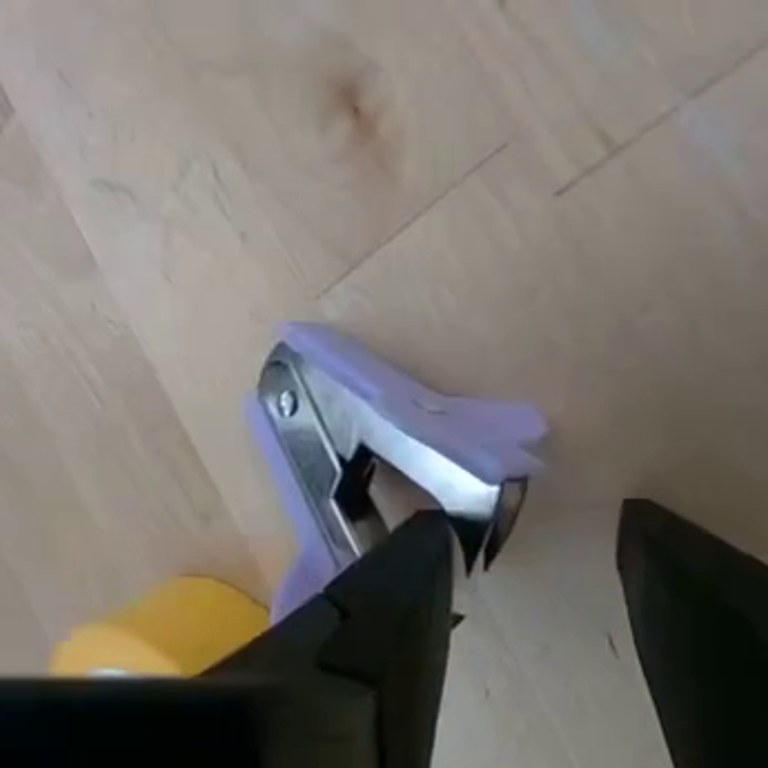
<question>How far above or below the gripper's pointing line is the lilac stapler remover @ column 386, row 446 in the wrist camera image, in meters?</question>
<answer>Up 0.010 m.</answer>
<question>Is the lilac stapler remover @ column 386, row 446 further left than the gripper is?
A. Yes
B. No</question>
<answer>A. Yes</answer>
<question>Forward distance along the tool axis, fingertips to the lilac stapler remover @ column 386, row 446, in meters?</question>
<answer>0.008 m.</answer>
